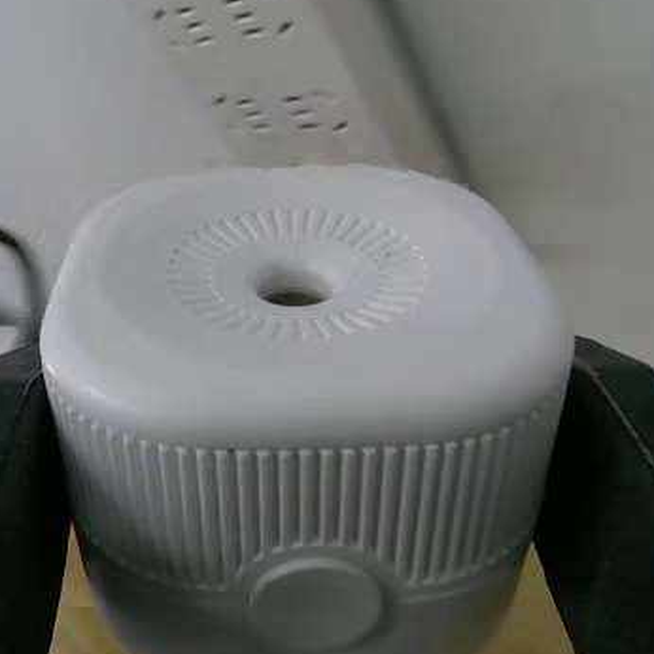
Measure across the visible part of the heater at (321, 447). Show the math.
True span ≈ 4.9 cm
Edge pixels: (61, 447), (550, 447)
Span in pixels = 550 − 61 = 489 px
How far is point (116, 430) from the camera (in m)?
0.069
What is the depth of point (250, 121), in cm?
28.6
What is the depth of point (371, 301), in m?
0.080
